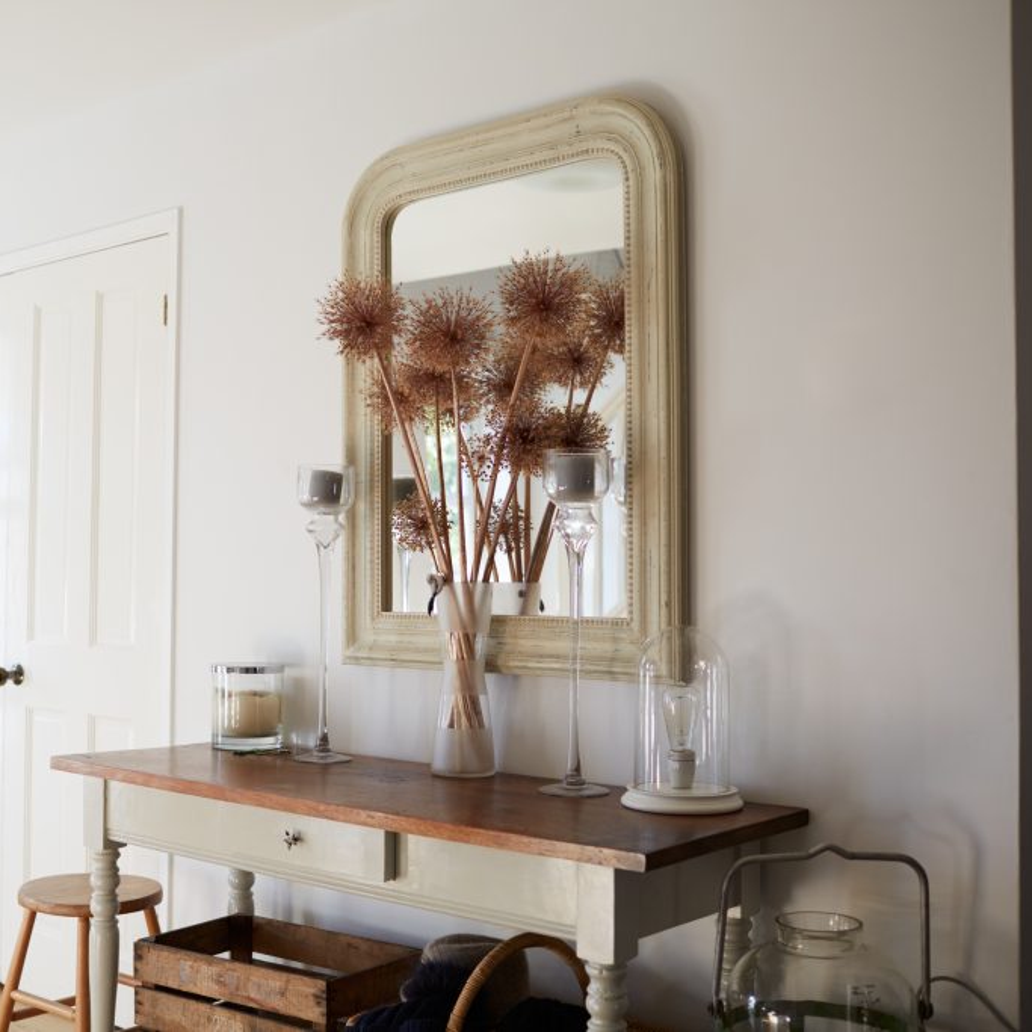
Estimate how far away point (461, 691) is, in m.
2.510
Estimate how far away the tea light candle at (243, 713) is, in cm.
287.3
